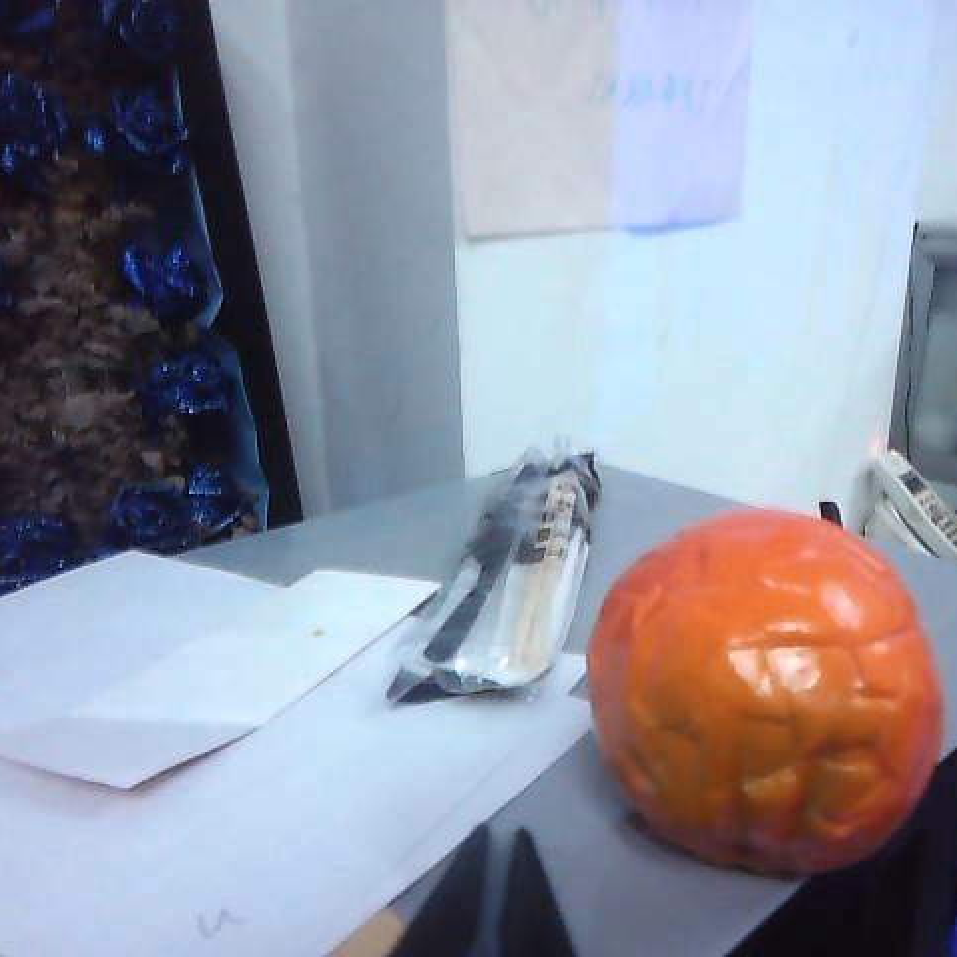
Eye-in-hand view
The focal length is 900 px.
right or left: the orange seen at (x=766, y=688) position relative to gripper in the photo?
Answer:
right
Would going 14 cm forward take the gripper's fingertips beyond the orange seen at (x=766, y=688)? Reply YES or NO.
Answer:
YES.
